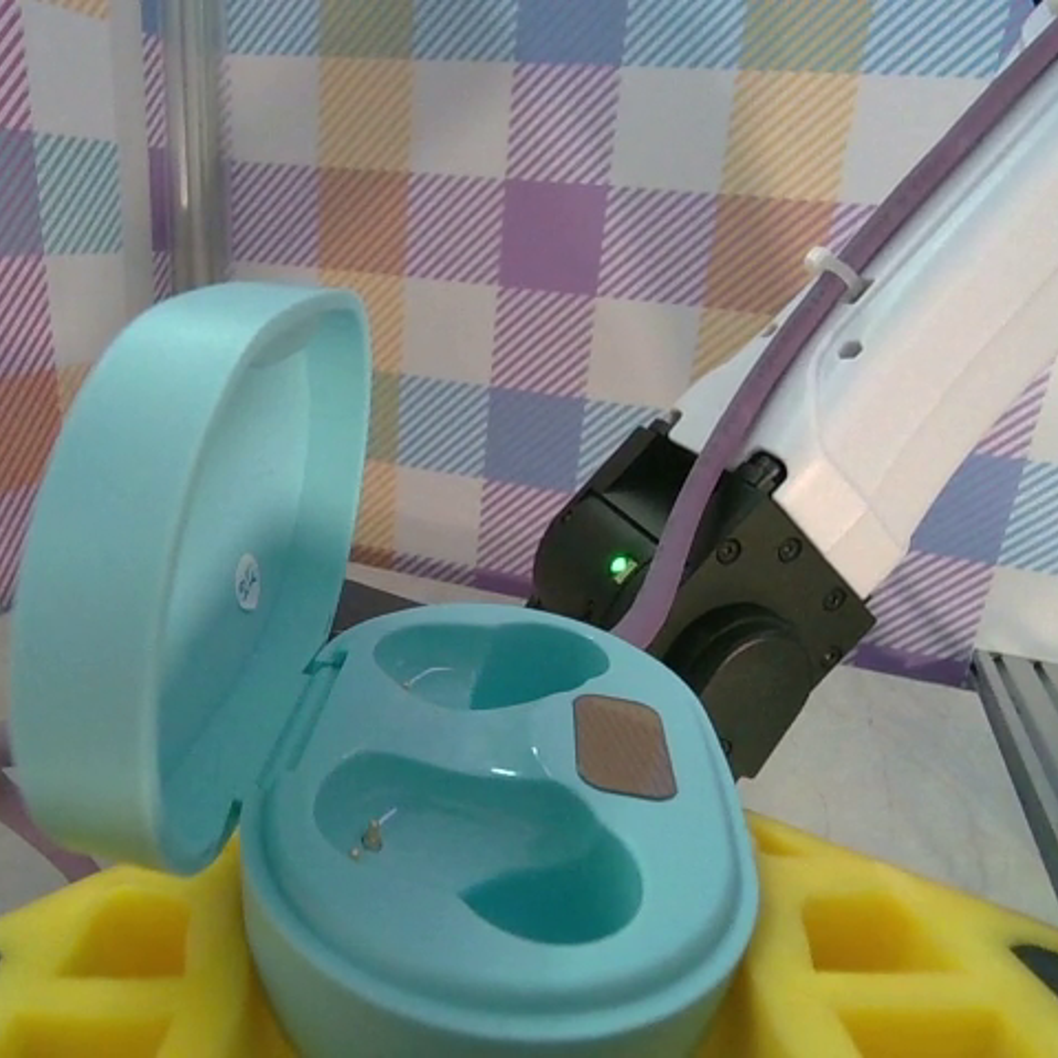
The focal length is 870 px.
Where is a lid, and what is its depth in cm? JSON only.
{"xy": [124, 704], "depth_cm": 5.7}
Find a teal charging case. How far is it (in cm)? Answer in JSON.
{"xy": [483, 803], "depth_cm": 7.9}
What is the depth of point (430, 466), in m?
0.83
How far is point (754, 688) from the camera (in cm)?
20.5
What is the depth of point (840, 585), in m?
0.22
